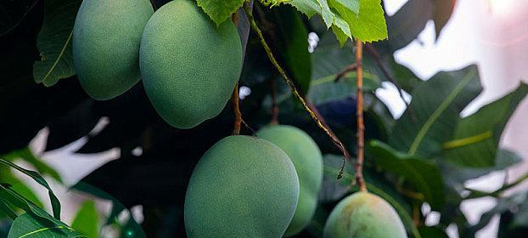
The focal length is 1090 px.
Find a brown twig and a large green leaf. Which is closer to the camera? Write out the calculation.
Brown twig: at (360, 118), depth ~ 106.8 cm
Large green leaf: at (435, 111), depth ~ 131.4 cm
Compare the depths: 106.8 < 131.4
Closer to the camera: brown twig
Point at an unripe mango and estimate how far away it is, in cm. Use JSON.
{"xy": [303, 168], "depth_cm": 101.9}
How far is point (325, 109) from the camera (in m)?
1.278
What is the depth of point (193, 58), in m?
0.775
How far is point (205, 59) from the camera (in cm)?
77.5
